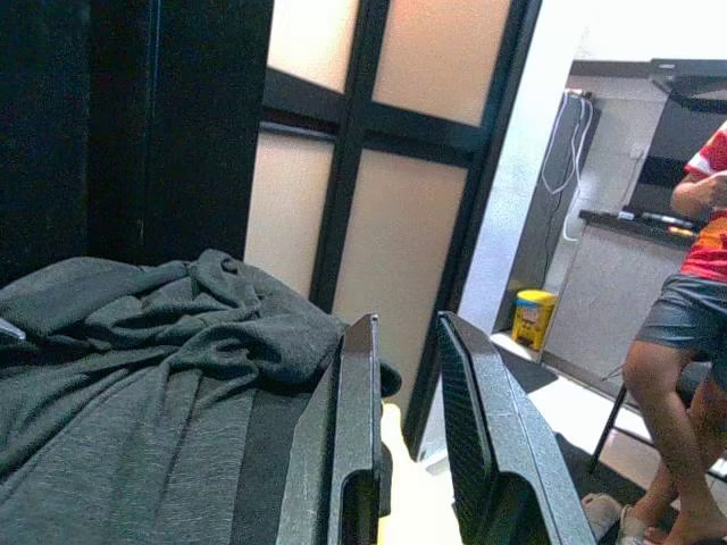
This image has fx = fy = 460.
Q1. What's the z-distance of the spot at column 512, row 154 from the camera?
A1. Approximately 1037 mm.

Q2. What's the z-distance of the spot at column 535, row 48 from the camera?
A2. Approximately 961 mm.

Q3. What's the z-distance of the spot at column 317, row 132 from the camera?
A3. Approximately 798 mm.

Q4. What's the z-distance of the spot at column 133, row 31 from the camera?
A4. Approximately 304 mm.

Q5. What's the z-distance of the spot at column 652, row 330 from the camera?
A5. Approximately 1200 mm.

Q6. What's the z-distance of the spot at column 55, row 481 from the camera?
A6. Approximately 158 mm.

